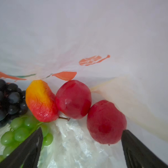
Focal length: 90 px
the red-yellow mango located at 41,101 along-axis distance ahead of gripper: 0.062 m
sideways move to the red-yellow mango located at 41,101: left by 0.069 m
